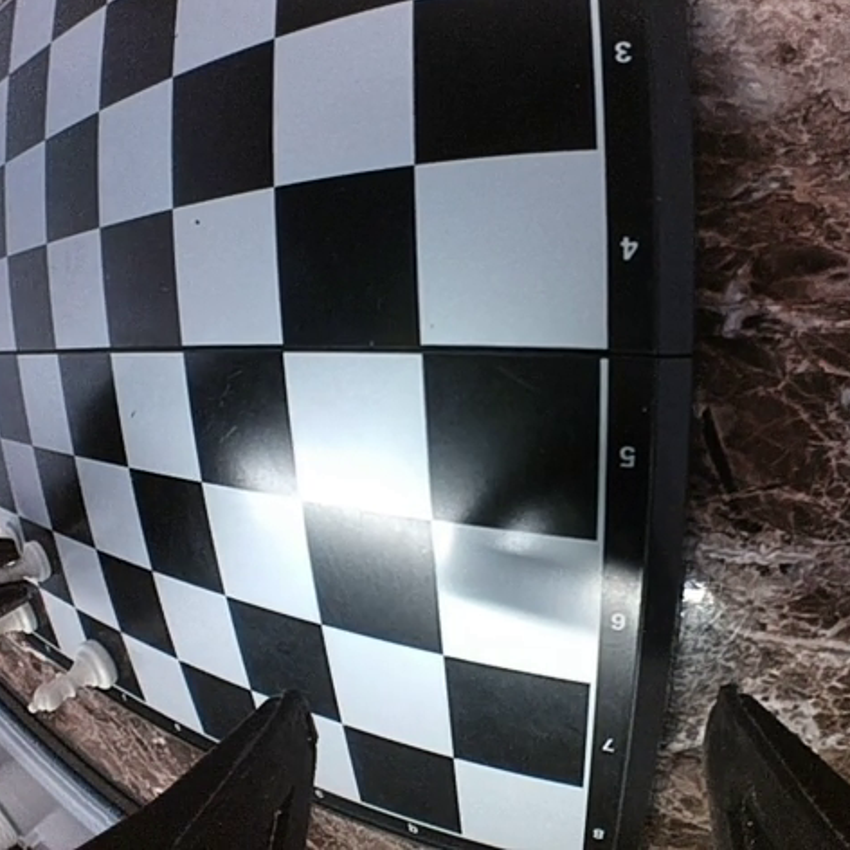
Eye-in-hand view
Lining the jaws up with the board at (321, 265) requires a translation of 3.5 centimetres left and 6.6 centimetres up.
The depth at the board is 11.0 centimetres.
